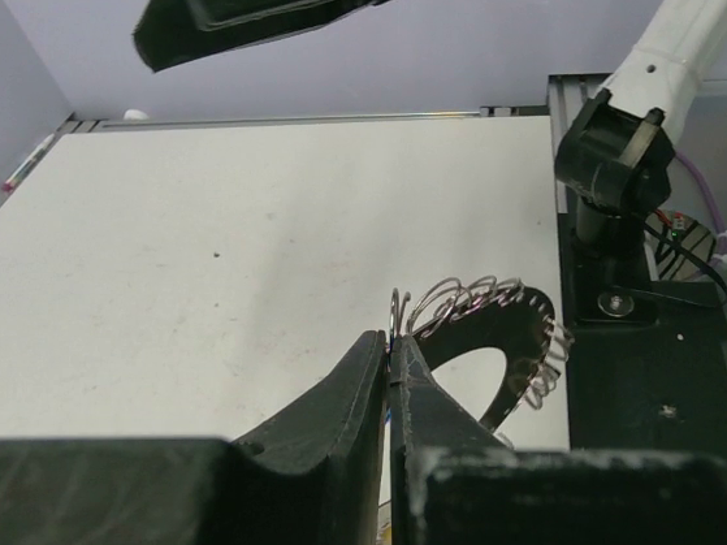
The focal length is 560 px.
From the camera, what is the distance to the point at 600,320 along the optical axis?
1.559 ft

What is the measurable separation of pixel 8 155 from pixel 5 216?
0.13 metres

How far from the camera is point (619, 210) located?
440 mm

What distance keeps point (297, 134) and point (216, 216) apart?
0.17m

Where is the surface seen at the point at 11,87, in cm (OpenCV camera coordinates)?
(-49.4, -26.0, 83.1)

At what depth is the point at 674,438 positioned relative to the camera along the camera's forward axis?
39.6 centimetres

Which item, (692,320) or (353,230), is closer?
(692,320)

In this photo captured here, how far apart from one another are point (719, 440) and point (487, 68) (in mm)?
535

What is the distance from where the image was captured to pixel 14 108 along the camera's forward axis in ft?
2.75

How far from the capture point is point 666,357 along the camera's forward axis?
441mm

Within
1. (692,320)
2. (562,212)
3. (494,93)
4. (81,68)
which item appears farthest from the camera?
(81,68)

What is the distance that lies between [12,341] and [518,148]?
0.59 m

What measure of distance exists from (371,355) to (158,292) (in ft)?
1.74

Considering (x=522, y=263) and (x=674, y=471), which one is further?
(x=522, y=263)

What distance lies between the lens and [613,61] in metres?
0.70

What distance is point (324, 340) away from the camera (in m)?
0.53

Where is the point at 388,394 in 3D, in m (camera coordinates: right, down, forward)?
(0.006, 0.028, 0.131)

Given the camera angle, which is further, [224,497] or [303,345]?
[303,345]

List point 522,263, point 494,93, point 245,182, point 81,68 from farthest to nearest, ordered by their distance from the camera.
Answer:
point 81,68, point 494,93, point 245,182, point 522,263

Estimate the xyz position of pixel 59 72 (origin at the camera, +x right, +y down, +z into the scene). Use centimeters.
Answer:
(-45.7, -30.2, 88.6)

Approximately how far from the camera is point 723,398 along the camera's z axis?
40.9 cm

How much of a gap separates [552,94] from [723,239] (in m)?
0.31

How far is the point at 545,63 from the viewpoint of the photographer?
71.7 cm
